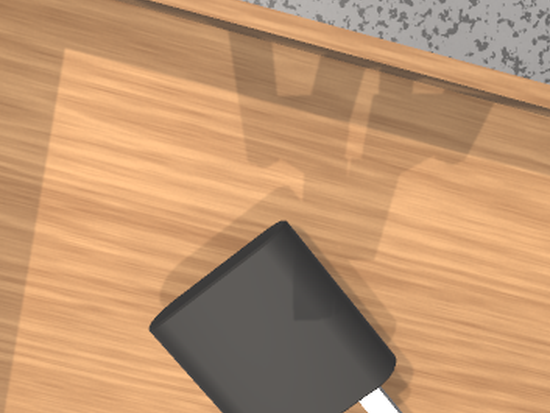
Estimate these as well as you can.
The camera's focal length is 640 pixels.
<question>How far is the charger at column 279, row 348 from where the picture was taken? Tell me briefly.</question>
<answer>Somewhere near 15.7 cm.</answer>
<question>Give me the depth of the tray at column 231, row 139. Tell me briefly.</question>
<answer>That's 16.4 cm.</answer>
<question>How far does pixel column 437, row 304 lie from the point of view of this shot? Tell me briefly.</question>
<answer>Depth: 17.0 cm.</answer>
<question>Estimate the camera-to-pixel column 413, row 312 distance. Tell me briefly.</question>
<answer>I'd estimate 17.1 cm.</answer>
